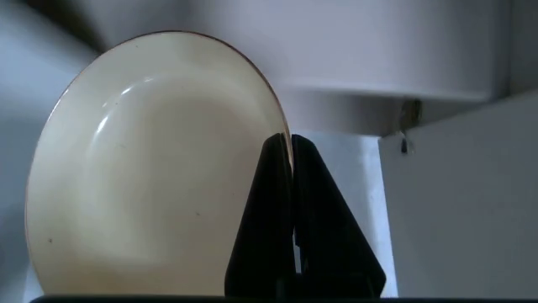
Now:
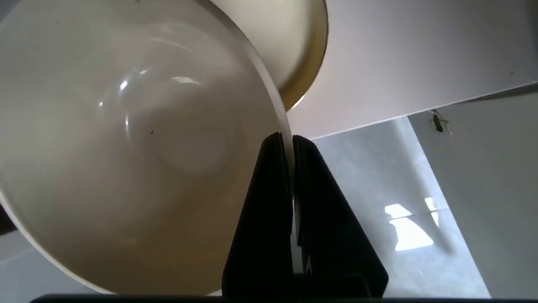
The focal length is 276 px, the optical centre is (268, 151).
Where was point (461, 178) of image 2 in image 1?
[408, 195]
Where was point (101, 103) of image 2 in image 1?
out of view
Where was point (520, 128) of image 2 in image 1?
[468, 138]
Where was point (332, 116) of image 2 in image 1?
[346, 73]
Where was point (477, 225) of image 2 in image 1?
[410, 241]
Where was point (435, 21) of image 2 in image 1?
[436, 34]
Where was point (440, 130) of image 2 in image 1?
[405, 151]
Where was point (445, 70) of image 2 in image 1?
[434, 69]
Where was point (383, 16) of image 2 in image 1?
[405, 17]
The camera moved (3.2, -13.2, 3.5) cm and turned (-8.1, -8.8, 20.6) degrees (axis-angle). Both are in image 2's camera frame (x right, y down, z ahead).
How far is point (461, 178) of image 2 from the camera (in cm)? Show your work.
Same point in image 1: (408, 195)
Lens distortion: small
With the camera's turn undone = (408, 195) rotated by (8.1, 8.8, -20.6) degrees = (466, 94)
Parallax in y = 94 - 178 = -84 px
Pixels from centre = 94 - 151 = -57 px
Depth = (focal length * move down - pixels from centre * move ahead) / parallax = (276 * (-13.2) - (-57) * 3.5) / (-84) = (-3643.2 - (-199.5)) / (-84) = -3443.7 / (-84) = 41.0 cm
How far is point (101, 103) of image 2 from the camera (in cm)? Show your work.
Same point in image 1: out of view, so can't triangulate
Depth ≈ 18.0 cm
